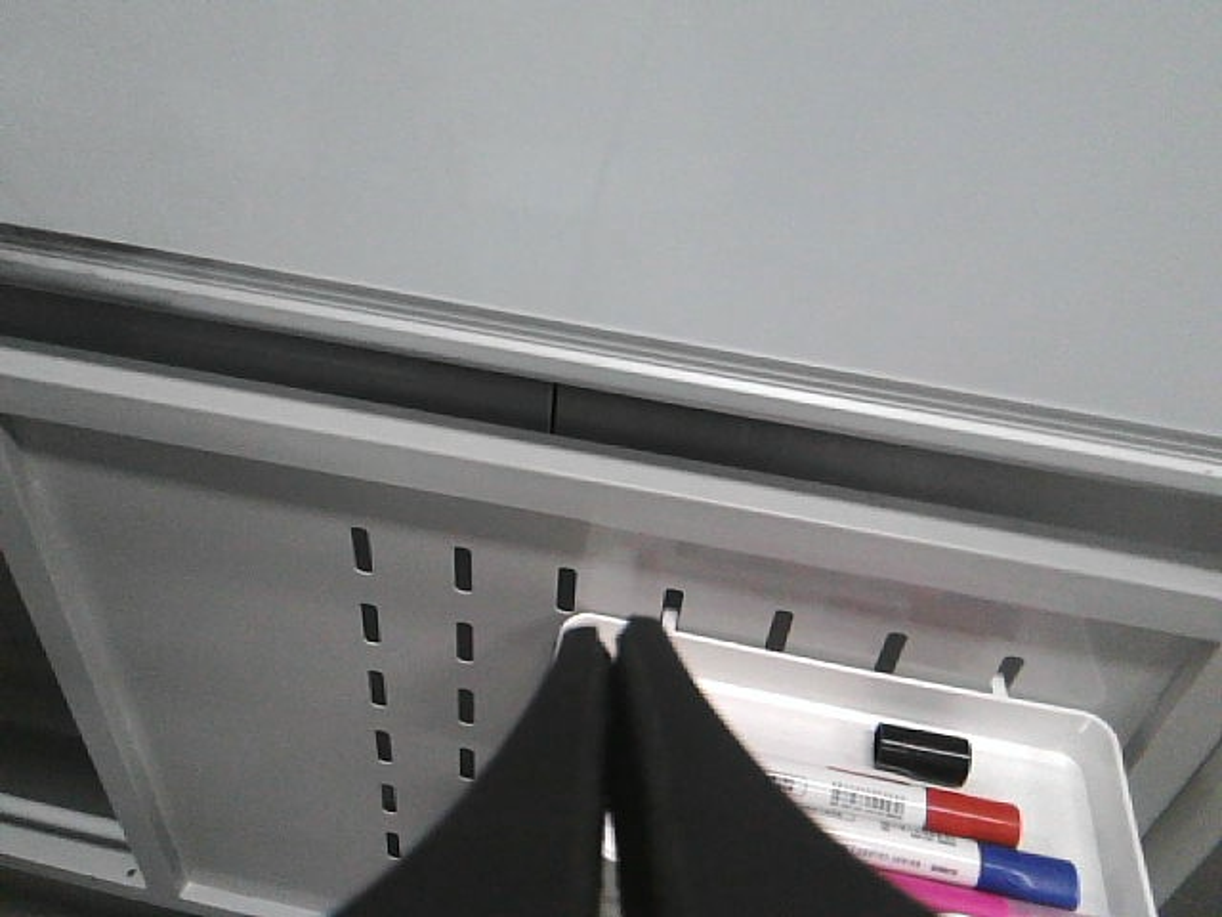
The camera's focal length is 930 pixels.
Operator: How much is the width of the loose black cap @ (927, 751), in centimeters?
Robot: about 1.7 centimeters
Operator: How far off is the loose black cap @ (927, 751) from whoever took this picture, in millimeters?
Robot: about 336 millimeters
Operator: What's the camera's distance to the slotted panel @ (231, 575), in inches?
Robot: about 15.0 inches
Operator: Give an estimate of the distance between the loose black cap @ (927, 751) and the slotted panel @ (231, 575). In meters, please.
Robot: about 0.276 meters
